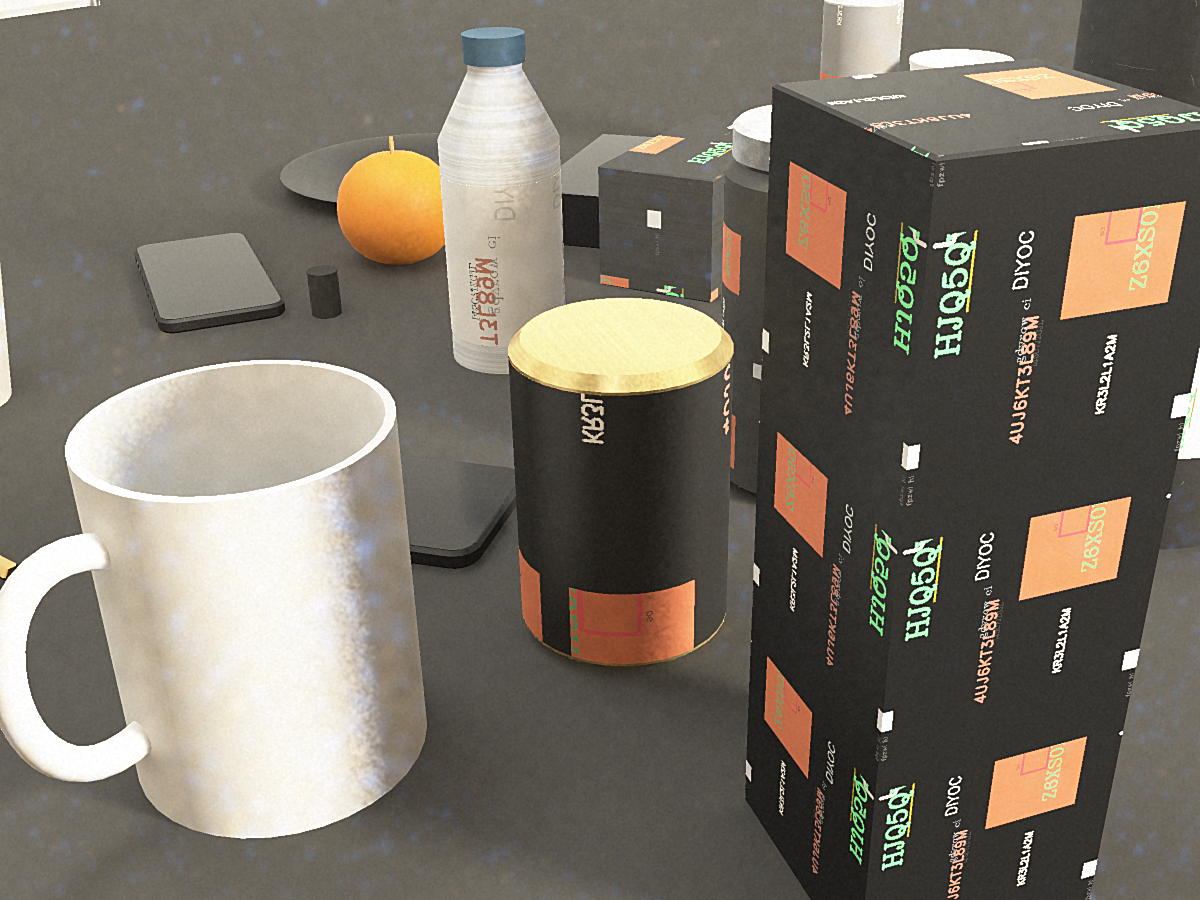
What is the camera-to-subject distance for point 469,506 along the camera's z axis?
54.5cm

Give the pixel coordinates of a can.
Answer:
(622, 478)

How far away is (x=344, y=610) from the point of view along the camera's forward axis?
1.214 ft

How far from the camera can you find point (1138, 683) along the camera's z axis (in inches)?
17.60

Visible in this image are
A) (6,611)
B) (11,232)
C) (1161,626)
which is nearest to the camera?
(6,611)

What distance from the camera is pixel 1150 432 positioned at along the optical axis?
0.294 meters

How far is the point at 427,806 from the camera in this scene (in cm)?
40.1

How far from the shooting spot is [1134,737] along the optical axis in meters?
0.423

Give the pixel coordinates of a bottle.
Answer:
[499,201]

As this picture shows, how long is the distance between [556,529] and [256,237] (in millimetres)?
526

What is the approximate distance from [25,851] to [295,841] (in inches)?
3.06

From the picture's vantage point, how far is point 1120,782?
0.404 meters

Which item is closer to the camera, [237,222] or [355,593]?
[355,593]

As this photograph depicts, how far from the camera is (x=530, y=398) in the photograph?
424mm

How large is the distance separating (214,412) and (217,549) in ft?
0.284

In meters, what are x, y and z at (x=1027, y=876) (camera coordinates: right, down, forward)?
(0.111, 0.111, 0.348)

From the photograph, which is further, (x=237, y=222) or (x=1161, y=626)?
(x=237, y=222)

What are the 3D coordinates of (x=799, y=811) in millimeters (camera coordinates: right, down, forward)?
(54, 97, 361)

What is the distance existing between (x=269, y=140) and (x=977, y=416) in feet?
3.111
